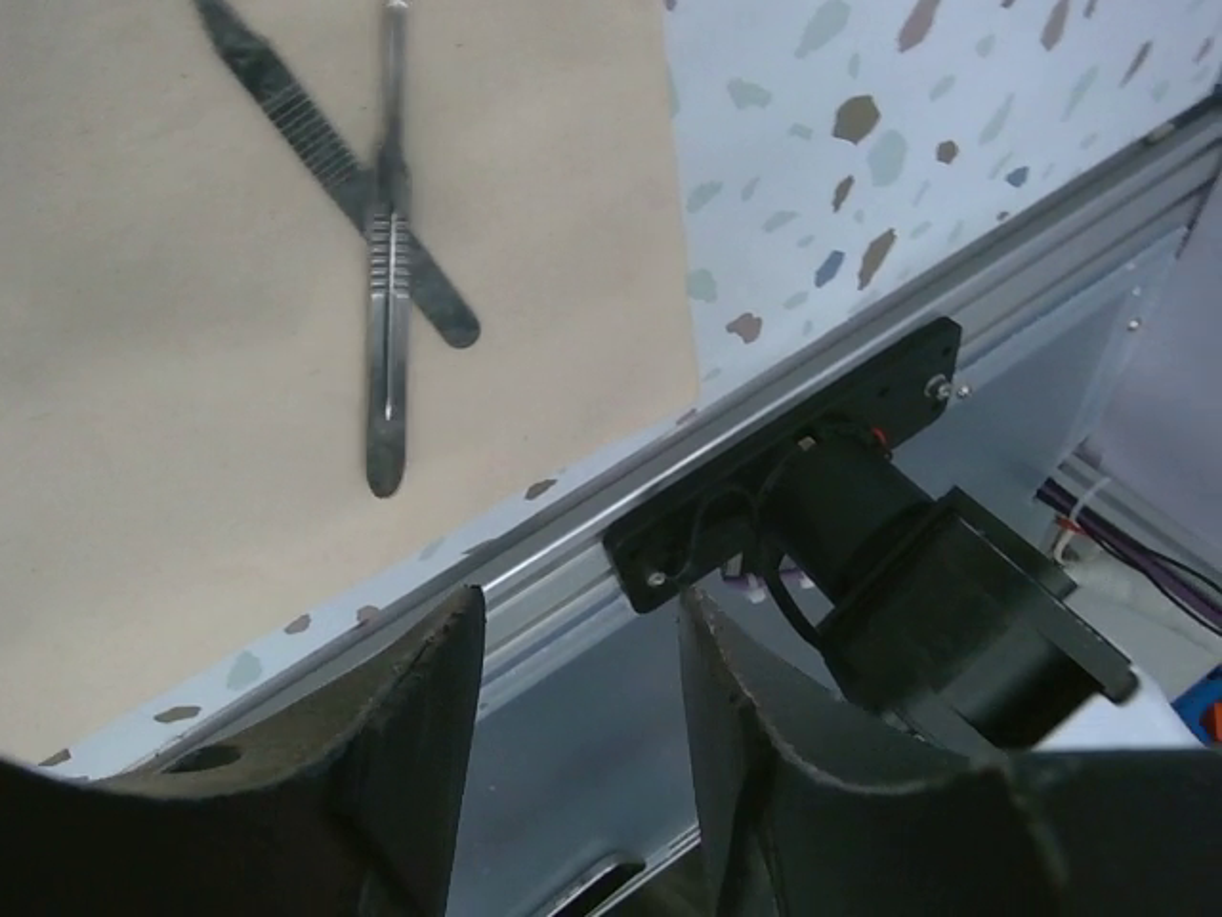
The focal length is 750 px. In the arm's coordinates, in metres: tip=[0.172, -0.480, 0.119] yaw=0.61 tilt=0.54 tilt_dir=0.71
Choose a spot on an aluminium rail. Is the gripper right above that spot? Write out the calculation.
Aluminium rail: pixel (573, 516)
Going straight down, the gripper lands at: (409, 336)
Gap right in the picture ≈ 0.052 m
Gap up in the picture ≈ -0.114 m
Picture right, in the arm's axes = (cos(yaw), sin(yaw)) = (cos(0.61), sin(0.61)) = (0.820, 0.573)
Picture up, in the arm's axes = (-sin(yaw), cos(yaw)) = (-0.573, 0.820)
Move = gap right * picture right + gap up * picture up = 0.052 * (0.820, 0.573) + (-0.114) * (-0.573, 0.820) = (0.108, -0.064) m
New position = tip + move = (0.172, -0.480) + (0.108, -0.064) = (0.280, -0.544) m
Length of the move = sqrt(0.108^2 + (-0.064)^2) = 0.126 m
Lined up (within 0.02 m)? 0.126 >= 0.02, so no
